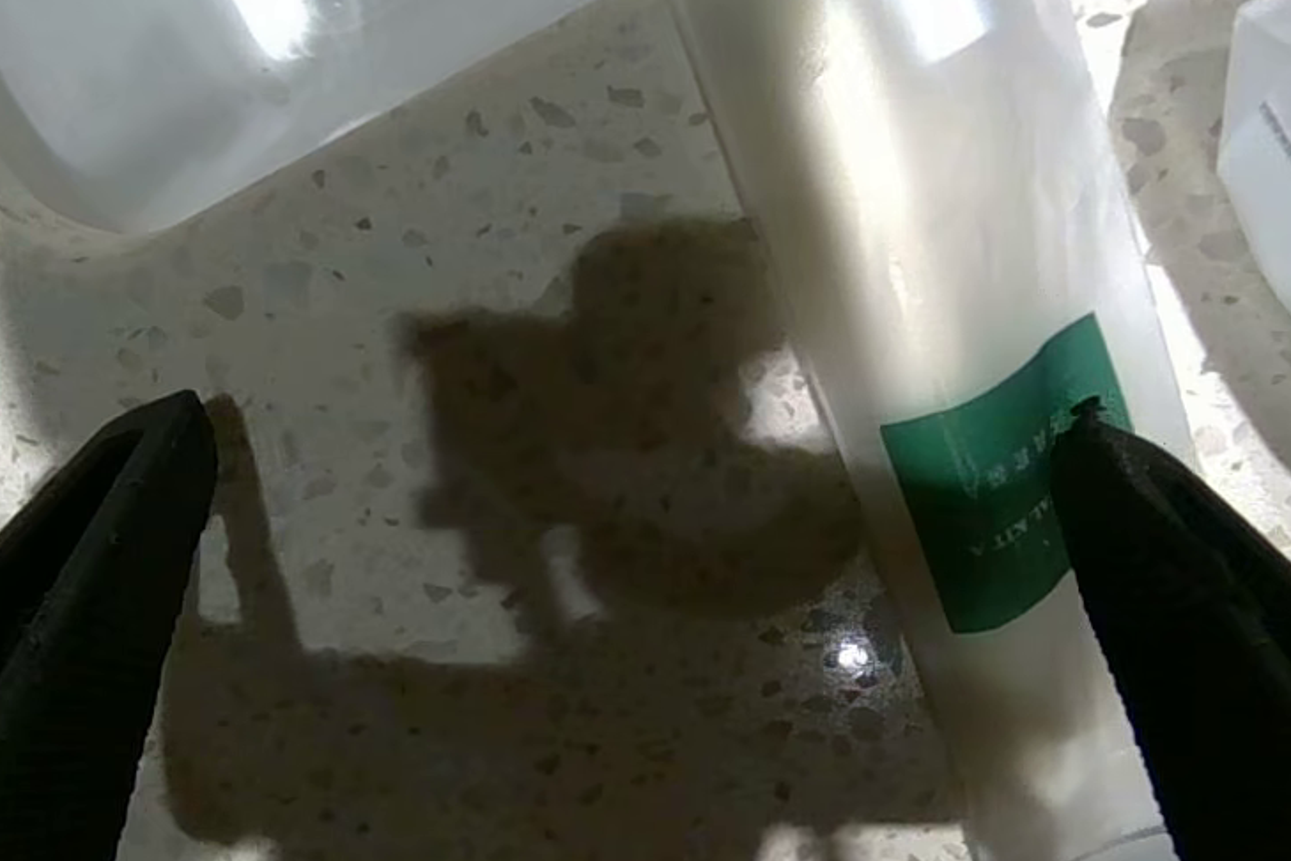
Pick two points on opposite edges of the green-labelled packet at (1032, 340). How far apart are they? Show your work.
True span: about 4.0 cm
Endpoints: (823, 410), (1154, 300)
Apparent span = sqrt((1154 - 823)^2 + (410 - 300)^2) = 349 px
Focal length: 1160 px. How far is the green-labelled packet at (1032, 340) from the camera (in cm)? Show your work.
Depth = focal length * true span / apparent span = 1160 * 4.0 / 349 = 13.3 cm
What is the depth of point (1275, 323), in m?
0.13
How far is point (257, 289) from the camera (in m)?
0.13
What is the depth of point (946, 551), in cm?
12.9
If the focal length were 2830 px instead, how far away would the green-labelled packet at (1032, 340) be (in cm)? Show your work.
Depth = focal length * true span / apparent span = 2830 * 4.0 / 349 = 32.4 cm
